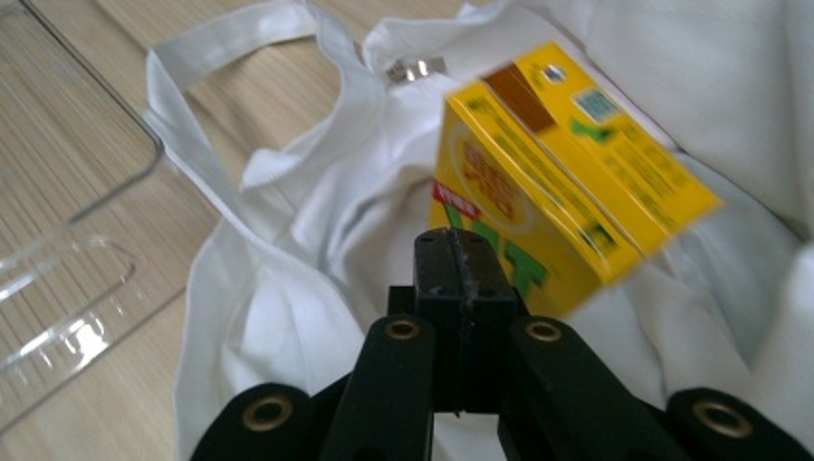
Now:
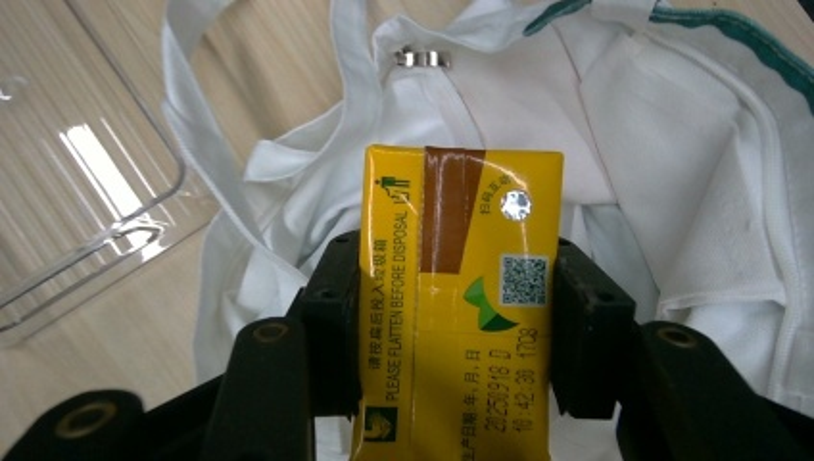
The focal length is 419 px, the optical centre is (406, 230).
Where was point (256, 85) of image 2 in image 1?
[251, 134]
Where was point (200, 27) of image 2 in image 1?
[191, 81]
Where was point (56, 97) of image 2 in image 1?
[43, 182]
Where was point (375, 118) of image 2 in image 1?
[379, 99]
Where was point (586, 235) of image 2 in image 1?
hidden
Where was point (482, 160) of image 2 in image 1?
moved
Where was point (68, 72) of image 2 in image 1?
[58, 158]
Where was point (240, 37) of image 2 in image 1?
[233, 98]
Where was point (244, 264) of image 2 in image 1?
[248, 304]
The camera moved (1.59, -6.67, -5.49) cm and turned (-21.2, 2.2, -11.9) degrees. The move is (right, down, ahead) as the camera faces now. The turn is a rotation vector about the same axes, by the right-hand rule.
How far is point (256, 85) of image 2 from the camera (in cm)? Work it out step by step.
Same point in image 1: (251, 134)
Lens distortion: small
Without the rotation = (251, 134) rotated by (21.2, -2.2, 11.9) degrees = (246, -98)
Parallax in y = -98 - 85 = -183 px
Pixels from centre = -98 - 230 = -328 px
Depth = (focal length * move down - pixels from centre * move ahead) / parallax = (419 * (-6.67) - (-328) * (-5.49)) / (-183) = (-2794.73 - 1800.72) / (-183) = -4595.45 / (-183) = 25.1 cm
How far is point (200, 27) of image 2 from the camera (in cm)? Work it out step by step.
Same point in image 1: (191, 81)
Lens distortion: small
Without the rotation = (191, 81) rotated by (21.2, -2.2, 11.9) degrees = (173, -200)
Parallax in y = -200 - 27 = -227 px
Pixels from centre = -200 - 230 = -430 px
Depth = (focal length * move down - pixels from centre * move ahead) / parallax = (419 * (-6.67) - (-430) * (-5.49)) / (-227) = (-2794.73 - 2360.7) / (-227) = -5155.43 / (-227) = 22.7 cm
